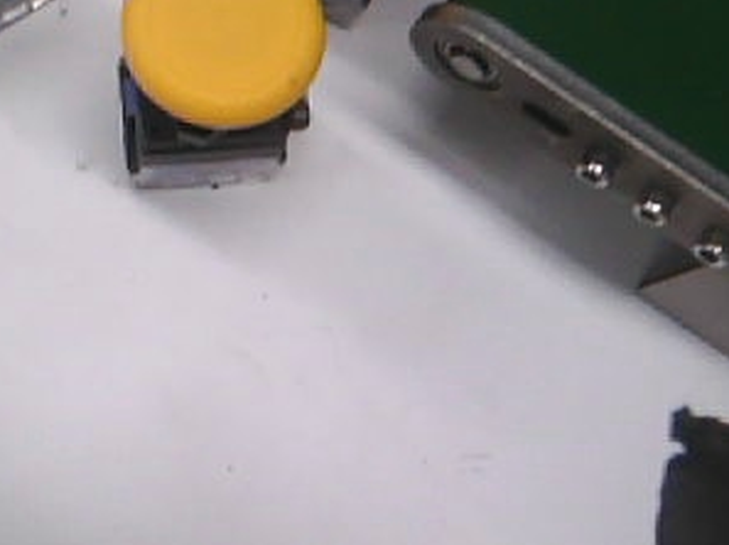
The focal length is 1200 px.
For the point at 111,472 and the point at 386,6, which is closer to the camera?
the point at 111,472

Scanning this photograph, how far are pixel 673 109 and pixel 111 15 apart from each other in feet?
0.451

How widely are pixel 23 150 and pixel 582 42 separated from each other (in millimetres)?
133

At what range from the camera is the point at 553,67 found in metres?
0.235

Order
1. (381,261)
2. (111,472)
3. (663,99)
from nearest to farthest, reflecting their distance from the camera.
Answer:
(663,99) < (111,472) < (381,261)

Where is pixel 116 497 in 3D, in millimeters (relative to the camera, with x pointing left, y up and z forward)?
(56, -51, 272)

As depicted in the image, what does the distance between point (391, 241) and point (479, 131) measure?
0.123 feet

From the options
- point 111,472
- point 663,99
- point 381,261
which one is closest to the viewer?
point 663,99

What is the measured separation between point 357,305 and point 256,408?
0.035 meters

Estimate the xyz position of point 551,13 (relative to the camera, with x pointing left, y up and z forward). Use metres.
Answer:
(-0.037, 0.051, 0.238)

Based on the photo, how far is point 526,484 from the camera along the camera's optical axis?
29.2cm

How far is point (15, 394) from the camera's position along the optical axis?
0.892ft

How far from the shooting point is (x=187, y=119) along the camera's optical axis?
22.1 centimetres

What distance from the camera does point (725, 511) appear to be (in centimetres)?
10.7

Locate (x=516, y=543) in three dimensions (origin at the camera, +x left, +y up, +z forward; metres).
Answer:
(-0.036, -0.064, 0.289)

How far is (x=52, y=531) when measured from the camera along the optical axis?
0.880ft

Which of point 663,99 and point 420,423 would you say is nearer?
point 663,99

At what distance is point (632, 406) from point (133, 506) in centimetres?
12.3

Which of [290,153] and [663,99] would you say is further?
[290,153]

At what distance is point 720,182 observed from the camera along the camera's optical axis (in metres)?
0.238

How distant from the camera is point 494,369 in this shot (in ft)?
0.971

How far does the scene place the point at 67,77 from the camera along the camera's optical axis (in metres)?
0.288

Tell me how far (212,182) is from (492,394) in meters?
0.085
